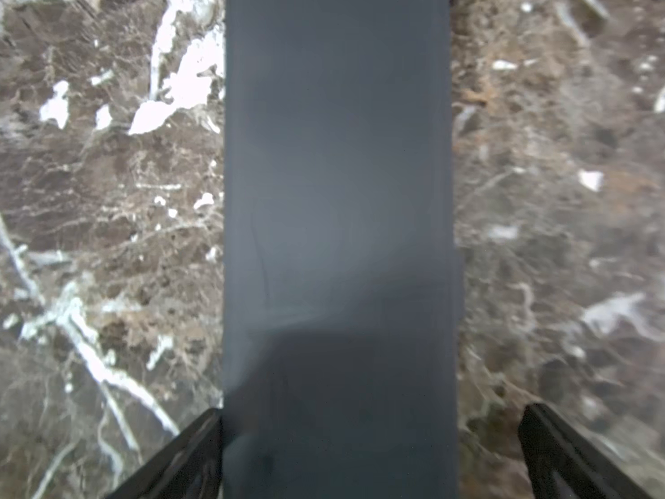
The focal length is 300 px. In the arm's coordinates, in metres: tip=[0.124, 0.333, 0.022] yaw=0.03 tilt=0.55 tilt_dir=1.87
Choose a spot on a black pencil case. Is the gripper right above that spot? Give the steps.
Black pencil case: at (338, 218)
Spot straight below the gripper: (377, 408)
Gap right in the picture ~ -0.013 m
Gap up in the picture ~ 0.062 m
Picture right, in the arm's axes = (cos(yaw), sin(yaw)) = (cos(0.03), sin(0.03)) = (1.000, 0.030)
Picture up, in the arm's axes = (-sin(yaw), cos(yaw)) = (-0.030, 1.000)
Move = gap right * picture right + gap up * picture up = -0.013 * (1.000, 0.030) + 0.062 * (-0.030, 1.000) = (-0.015, 0.062) m
New position = tip + move = (0.124, 0.333) + (-0.015, 0.062) = (0.109, 0.395) m
Length of the move = sqrt((-0.015)**2 + 0.062**2) = 0.064 m
Lined up (within 0.02 m)? 0.064 >= 0.02, so no
